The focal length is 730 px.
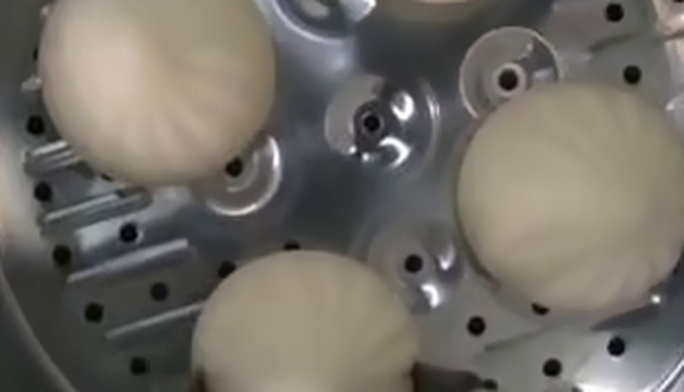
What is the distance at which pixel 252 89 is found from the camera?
23.2cm

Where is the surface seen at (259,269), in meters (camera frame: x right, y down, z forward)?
(-0.028, 0.025, 0.240)

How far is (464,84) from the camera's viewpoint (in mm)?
259

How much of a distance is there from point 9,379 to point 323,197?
120 millimetres

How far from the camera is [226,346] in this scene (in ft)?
0.75

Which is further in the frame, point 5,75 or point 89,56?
point 5,75

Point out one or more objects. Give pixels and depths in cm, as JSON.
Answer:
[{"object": "tray", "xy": [113, 230], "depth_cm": 25.1}]

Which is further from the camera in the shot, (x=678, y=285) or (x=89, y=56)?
(x=678, y=285)

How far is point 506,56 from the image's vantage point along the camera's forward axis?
0.851ft

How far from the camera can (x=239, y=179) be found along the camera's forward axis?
0.25m

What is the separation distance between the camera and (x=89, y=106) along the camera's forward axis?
0.711 ft

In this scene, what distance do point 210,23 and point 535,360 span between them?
0.534 ft

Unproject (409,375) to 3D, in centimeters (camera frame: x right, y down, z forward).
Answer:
(2.1, 5.8, 23.5)

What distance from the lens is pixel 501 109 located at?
0.814ft

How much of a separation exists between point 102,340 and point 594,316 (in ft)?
0.57

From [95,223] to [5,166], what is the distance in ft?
0.12

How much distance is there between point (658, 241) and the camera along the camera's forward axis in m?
0.23
